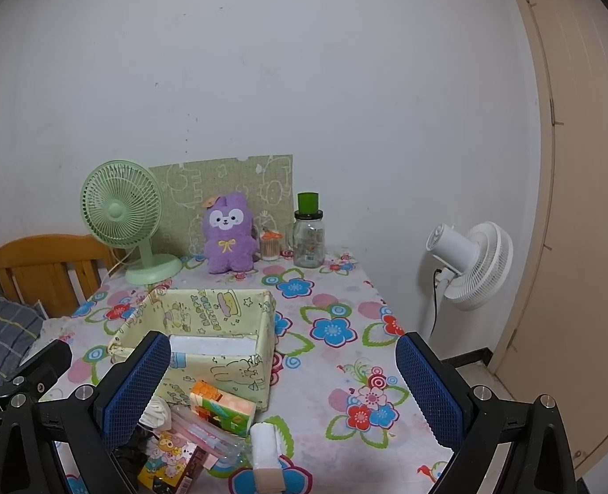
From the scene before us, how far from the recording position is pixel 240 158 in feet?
2.431

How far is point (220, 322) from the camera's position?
1.359ft

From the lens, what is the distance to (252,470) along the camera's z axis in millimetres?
219

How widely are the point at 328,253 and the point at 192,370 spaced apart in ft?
1.936

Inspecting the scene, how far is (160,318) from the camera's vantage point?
0.397 m

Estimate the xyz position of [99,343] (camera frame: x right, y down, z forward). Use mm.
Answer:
(-393, 185, 393)

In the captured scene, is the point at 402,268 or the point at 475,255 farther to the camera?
the point at 402,268

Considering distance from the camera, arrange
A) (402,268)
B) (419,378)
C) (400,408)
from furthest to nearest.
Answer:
1. (402,268)
2. (400,408)
3. (419,378)

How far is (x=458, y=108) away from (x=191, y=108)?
873mm

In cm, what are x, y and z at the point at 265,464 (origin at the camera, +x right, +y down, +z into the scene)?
(-3.5, 22.7, 21.6)

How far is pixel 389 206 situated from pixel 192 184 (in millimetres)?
612

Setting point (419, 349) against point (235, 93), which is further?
point (235, 93)

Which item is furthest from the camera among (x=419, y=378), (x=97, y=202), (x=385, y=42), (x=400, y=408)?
(x=385, y=42)

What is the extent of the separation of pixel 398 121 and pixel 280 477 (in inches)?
35.11

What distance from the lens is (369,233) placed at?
2.844ft

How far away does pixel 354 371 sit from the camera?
37.1 cm

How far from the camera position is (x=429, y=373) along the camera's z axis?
8.3cm

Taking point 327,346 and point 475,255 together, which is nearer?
point 327,346

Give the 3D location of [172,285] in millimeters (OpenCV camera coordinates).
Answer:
(-330, 96, 629)

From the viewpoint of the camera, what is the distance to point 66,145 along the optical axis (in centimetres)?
61.2

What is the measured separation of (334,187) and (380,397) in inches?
24.27

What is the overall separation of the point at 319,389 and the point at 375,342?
0.459 ft

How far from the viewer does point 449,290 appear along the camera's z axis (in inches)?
30.31
